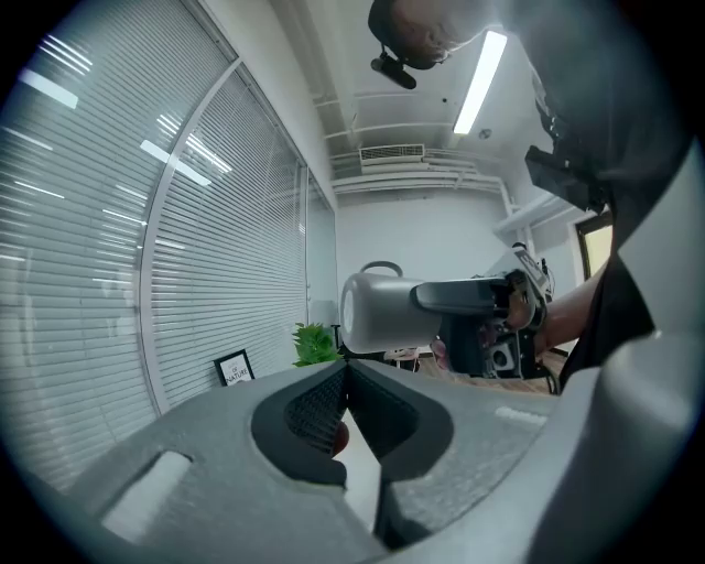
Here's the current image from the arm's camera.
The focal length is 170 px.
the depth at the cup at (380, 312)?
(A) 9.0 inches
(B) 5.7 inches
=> B
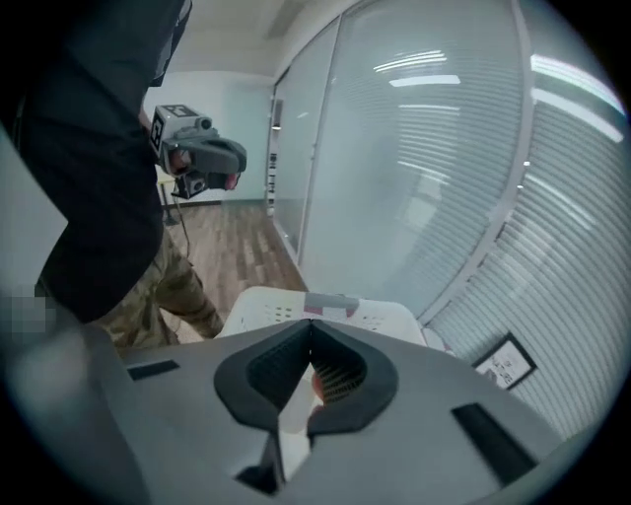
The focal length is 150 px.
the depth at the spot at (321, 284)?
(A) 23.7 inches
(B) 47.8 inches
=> B
